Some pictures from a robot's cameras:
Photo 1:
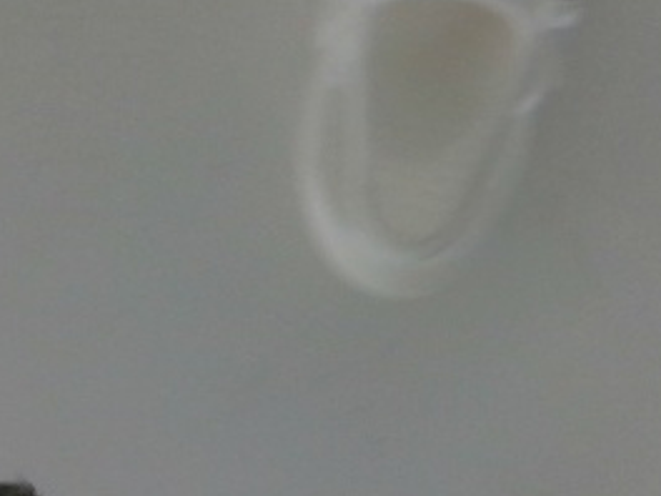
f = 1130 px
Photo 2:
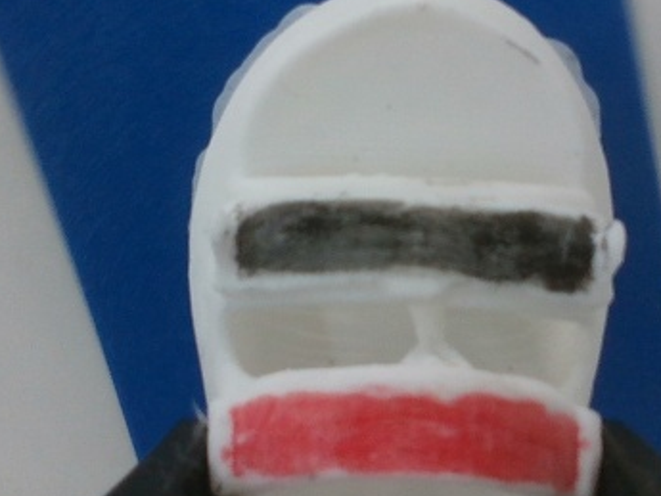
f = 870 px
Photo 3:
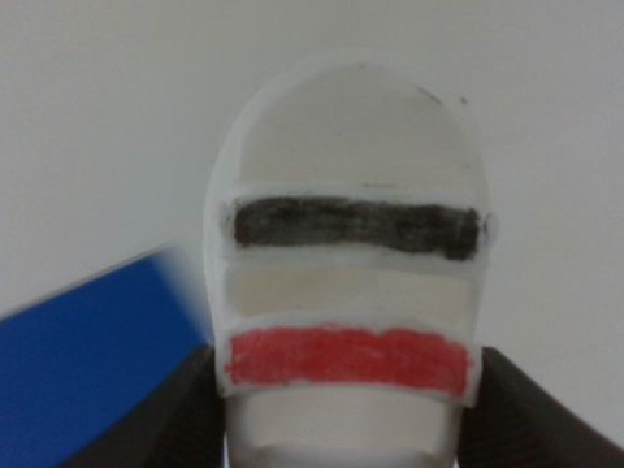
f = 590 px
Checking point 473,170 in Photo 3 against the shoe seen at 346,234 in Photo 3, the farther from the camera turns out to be point 473,170 in Photo 3.
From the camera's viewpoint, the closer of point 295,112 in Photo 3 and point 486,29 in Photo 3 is point 295,112 in Photo 3.
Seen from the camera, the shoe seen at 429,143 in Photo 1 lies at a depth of 22.9 cm.
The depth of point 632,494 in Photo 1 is 26.0 cm.
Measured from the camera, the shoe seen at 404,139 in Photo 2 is 10.1 cm away.
